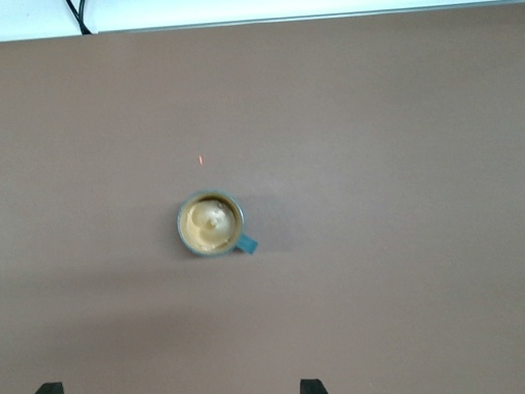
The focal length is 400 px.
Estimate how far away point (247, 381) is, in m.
0.590
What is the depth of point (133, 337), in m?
0.592
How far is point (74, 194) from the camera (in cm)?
58.9
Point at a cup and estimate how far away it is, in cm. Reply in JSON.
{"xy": [210, 219], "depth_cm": 58.4}
